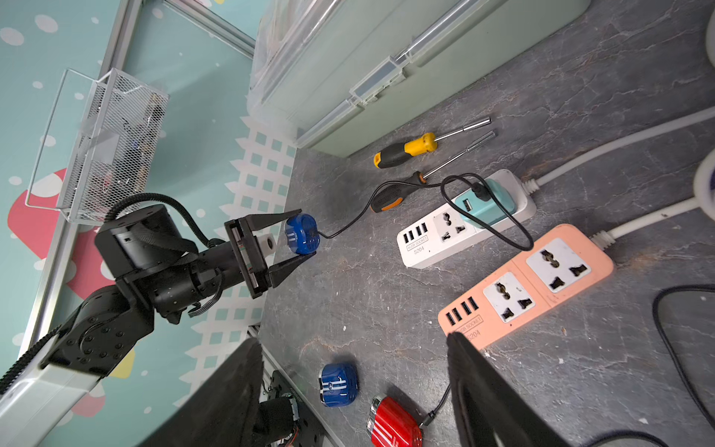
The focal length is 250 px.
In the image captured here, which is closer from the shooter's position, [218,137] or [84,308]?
[84,308]

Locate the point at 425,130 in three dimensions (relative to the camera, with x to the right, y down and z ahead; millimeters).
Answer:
(117, -126, 394)

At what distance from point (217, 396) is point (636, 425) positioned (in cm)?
29.8

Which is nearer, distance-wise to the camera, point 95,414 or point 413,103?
point 413,103

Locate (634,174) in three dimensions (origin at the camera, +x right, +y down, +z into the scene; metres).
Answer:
(0.245, -0.033, 0.215)

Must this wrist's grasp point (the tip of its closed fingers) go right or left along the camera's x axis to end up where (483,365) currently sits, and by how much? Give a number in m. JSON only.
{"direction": "right", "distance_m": 0.040}

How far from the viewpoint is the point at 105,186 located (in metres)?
0.436

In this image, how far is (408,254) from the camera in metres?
0.336

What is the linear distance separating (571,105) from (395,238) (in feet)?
0.830

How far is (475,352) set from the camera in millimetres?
81

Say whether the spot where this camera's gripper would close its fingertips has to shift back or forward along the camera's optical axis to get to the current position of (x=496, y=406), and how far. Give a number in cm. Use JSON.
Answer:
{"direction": "back", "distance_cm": 3.1}

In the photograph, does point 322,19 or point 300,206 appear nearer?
point 322,19

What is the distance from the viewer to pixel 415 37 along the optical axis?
28.4 cm

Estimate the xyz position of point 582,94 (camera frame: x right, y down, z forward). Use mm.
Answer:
(235, -116, 254)

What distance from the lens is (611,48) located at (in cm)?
24.4

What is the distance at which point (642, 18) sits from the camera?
23.2 cm

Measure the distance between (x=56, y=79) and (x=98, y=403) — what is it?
0.639 metres

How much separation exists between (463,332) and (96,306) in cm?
39.3

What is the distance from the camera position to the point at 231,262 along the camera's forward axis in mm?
327

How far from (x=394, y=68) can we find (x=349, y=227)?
0.272 metres

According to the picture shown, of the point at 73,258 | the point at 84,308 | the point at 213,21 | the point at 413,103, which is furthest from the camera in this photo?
the point at 213,21

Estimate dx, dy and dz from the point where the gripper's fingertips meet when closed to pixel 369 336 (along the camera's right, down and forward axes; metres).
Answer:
(0.028, 0.127, 0.303)

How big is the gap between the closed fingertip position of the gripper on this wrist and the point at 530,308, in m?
0.210

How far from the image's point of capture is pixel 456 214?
0.975ft

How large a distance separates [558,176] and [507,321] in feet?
0.481

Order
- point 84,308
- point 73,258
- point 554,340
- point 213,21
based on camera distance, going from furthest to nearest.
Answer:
point 213,21, point 73,258, point 84,308, point 554,340

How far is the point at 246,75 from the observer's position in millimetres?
714
